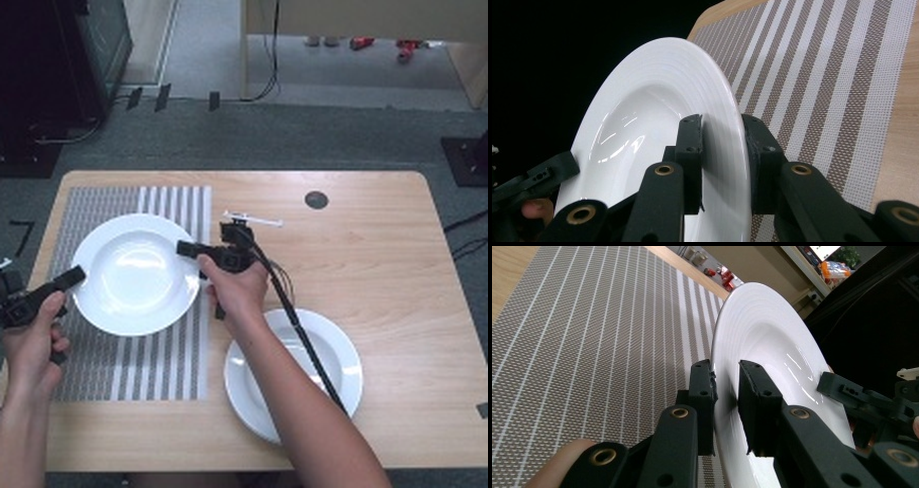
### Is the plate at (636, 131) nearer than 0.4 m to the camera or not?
Yes

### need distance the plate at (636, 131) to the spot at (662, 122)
0.036 m

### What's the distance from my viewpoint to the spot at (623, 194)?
0.197 m

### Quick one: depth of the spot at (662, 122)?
0.176 m

